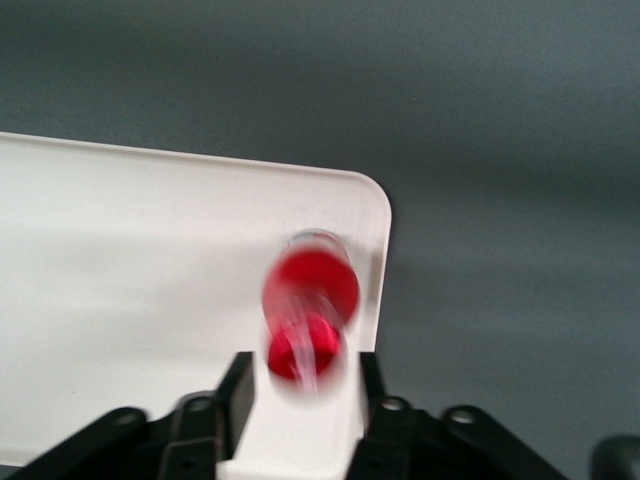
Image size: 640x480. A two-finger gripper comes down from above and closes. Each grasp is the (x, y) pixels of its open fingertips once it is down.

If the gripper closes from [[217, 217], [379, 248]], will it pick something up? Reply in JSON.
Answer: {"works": false, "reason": "misses"}

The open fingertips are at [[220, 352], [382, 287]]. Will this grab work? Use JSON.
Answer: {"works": true}

